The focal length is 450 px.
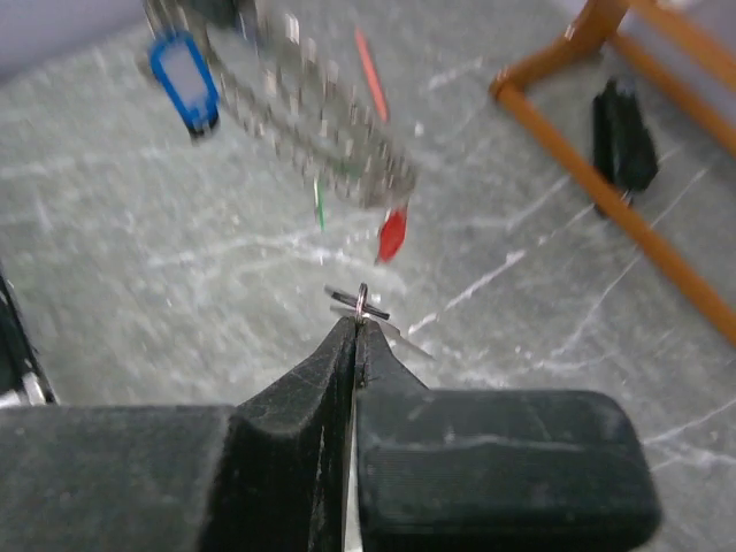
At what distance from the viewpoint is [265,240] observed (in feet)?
1.47

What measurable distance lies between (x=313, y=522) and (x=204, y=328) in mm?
385

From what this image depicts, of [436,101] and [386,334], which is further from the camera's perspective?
[436,101]

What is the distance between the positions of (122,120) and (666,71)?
62.2cm

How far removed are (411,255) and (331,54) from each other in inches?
11.06

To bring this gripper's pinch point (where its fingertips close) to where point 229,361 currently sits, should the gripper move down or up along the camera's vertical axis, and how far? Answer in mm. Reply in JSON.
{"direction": "down", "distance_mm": 63}

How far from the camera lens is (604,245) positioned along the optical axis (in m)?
0.45

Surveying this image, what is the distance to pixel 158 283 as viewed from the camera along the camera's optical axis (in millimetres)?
430

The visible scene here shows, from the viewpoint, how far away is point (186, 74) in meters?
0.19

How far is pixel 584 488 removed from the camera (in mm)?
30

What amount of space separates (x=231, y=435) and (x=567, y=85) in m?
0.60

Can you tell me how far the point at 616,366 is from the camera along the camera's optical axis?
40.8 centimetres

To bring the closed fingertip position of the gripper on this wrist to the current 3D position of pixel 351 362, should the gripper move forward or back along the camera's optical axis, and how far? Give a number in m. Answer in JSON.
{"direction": "back", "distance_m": 0.042}

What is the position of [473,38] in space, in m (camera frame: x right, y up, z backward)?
(0.120, 0.292, -0.560)

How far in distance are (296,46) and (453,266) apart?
12.39 inches

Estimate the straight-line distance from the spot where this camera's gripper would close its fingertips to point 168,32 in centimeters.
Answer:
14.3

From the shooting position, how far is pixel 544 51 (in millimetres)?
498

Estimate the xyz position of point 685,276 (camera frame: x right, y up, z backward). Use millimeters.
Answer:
(287, -3, -415)

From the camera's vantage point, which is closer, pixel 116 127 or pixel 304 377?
pixel 304 377

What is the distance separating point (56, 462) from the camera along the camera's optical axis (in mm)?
31

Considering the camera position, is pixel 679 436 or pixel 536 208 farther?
pixel 536 208

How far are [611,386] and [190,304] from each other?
0.39 m

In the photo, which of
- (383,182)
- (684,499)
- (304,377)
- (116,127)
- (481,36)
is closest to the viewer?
(304,377)

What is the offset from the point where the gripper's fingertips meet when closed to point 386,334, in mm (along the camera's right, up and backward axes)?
(13, -39, -266)

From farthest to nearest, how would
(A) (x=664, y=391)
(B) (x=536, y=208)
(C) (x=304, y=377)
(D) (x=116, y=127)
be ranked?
1. (D) (x=116, y=127)
2. (B) (x=536, y=208)
3. (A) (x=664, y=391)
4. (C) (x=304, y=377)

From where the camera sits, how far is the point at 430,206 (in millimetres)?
467

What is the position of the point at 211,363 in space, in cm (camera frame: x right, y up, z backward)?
(-14.8, -8.1, -40.2)
